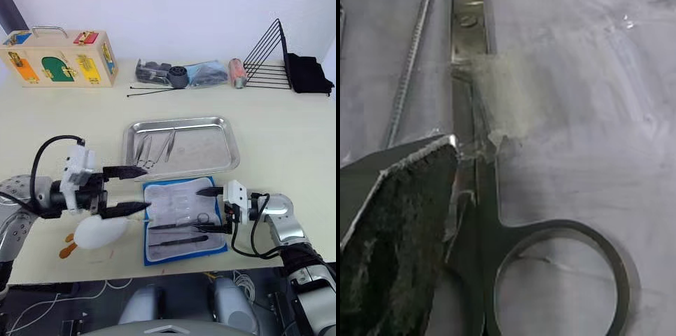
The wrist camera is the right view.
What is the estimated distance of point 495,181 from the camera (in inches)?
4.34

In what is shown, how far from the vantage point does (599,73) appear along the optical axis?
4.87 inches

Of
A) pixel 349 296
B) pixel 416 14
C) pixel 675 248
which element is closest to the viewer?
pixel 349 296

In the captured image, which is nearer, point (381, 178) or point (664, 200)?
point (381, 178)

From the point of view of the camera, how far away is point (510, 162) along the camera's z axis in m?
0.112

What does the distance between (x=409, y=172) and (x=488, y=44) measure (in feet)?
0.198

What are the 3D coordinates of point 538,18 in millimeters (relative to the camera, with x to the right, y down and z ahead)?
(7, -36, 141)

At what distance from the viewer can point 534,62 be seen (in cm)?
12.9

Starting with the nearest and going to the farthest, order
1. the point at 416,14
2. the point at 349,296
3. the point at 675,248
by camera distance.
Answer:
the point at 349,296, the point at 675,248, the point at 416,14

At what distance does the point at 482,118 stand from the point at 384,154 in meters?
0.035

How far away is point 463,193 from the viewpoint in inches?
4.35

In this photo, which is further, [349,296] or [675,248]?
[675,248]

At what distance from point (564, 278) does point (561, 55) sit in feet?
0.181

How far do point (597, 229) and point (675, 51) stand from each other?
50 millimetres

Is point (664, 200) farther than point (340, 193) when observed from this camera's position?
Yes

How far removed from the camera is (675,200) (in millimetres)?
100

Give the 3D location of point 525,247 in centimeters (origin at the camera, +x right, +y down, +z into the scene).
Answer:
(0.3, 1.3, 10.0)

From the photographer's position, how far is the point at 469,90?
0.127 meters

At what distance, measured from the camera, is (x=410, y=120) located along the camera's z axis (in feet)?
0.406

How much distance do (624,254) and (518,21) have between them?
0.225ft

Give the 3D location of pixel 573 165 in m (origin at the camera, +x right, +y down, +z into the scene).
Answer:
(0.012, -0.001, 0.109)

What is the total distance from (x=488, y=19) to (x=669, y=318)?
8.5 cm

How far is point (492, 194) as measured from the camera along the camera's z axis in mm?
108
